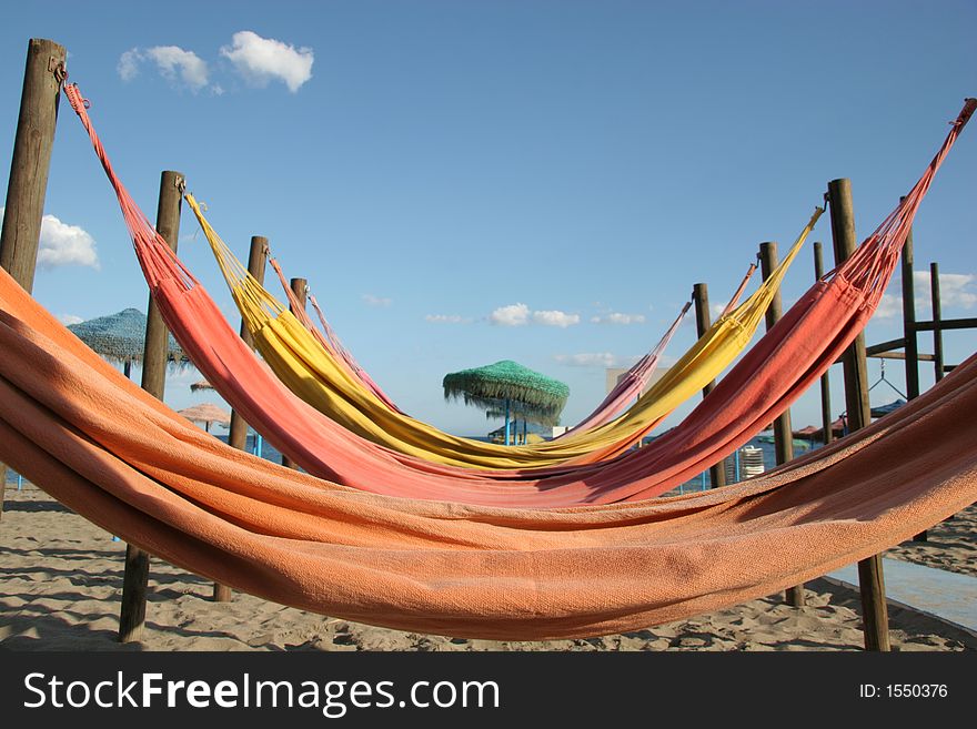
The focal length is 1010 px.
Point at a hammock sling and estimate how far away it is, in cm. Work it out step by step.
Location: (573, 486)
Edge pixels: (220, 386), (839, 353)
Size in pixels = √((839 − 220)² + (386 − 353)²) = 620 px
Physical size ≈ 232.5 cm
Depth = focal length × physical size ÷ size in pixels = 1010 × 232.5 ÷ 620 = 378.8 cm
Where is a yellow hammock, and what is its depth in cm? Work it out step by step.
Location: (461, 451)
Edge pixels: (270, 366), (701, 388)
Size in pixels = √((701 − 270)² + (388 − 366)²) = 432 px
Physical size ≈ 199.4 cm
Depth = focal length × physical size ÷ size in pixels = 1010 × 199.4 ÷ 432 = 466.2 cm
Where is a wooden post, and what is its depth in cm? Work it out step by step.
Location: (855, 422)
Edge pixels: (838, 182), (878, 648)
Size in pixels = √((878 − 838)² + (648 − 182)²) = 468 px
Physical size ≈ 171.8 cm
Depth = focal length × physical size ÷ size in pixels = 1010 × 171.8 ÷ 468 = 370.8 cm
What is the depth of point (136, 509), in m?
2.525
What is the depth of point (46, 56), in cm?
317.0
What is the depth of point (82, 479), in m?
2.525
